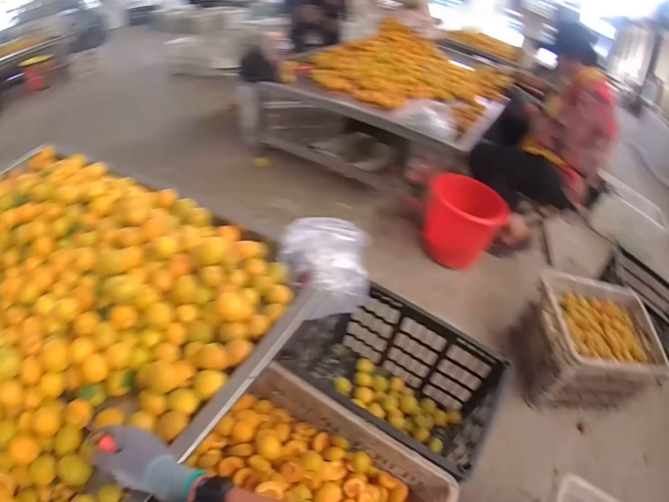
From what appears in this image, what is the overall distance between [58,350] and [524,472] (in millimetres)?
1201

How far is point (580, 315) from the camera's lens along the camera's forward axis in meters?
1.171

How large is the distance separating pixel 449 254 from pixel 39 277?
1.296 m

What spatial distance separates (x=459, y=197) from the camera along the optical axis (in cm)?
141.4

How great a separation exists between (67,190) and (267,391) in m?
0.633

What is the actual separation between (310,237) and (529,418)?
0.887 meters

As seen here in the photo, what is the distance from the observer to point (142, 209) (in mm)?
742

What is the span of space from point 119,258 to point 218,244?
0.593ft

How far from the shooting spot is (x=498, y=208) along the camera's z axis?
1459 millimetres

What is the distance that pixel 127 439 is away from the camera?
1.306 ft

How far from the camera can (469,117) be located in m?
1.723

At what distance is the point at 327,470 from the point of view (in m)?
0.697

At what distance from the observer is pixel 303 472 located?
2.163 feet

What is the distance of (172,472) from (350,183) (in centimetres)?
160.2

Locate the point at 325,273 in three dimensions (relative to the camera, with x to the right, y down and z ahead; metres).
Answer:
(-0.015, 0.041, 0.749)

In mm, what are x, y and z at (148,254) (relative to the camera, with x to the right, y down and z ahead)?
(-333, 0, 691)

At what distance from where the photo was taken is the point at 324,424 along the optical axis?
0.779 metres

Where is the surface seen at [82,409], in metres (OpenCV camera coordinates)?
(-0.358, 0.222, 0.479)
